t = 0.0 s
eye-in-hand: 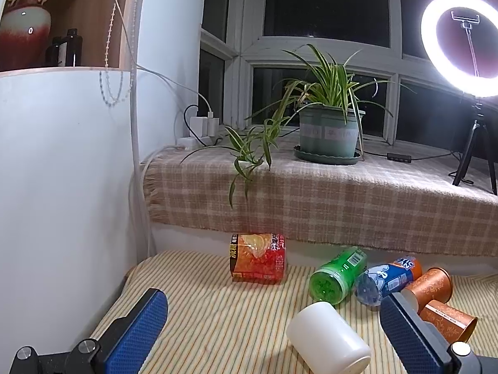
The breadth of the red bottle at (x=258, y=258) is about 9.6 centimetres.
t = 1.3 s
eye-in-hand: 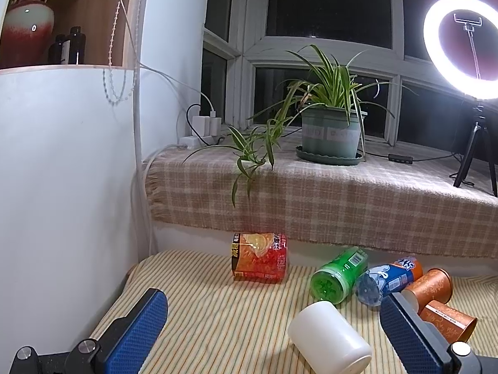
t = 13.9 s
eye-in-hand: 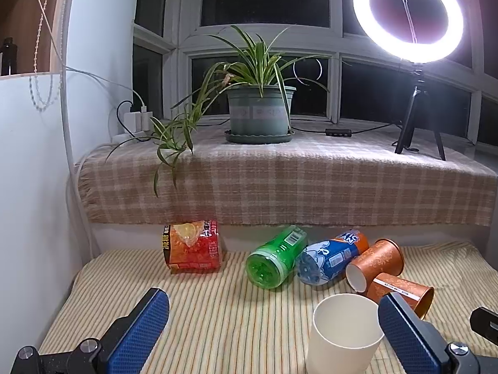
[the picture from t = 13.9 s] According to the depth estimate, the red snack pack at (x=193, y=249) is 40.8 centimetres from the camera.
